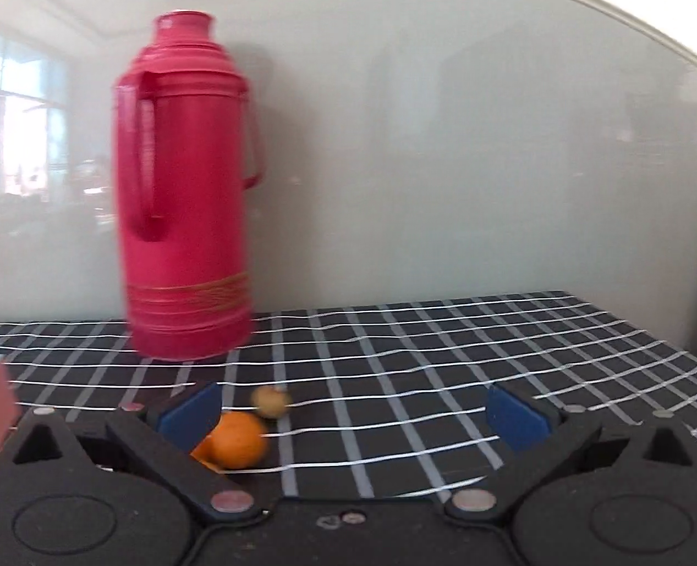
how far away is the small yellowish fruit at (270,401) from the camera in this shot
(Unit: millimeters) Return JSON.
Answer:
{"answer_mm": 298}
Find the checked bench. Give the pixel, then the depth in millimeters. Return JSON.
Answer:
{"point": [475, 354], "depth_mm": 417}
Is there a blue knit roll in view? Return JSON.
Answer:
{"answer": false}
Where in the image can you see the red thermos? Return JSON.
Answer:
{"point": [182, 188]}
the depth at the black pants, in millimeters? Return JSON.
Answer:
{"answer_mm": null}
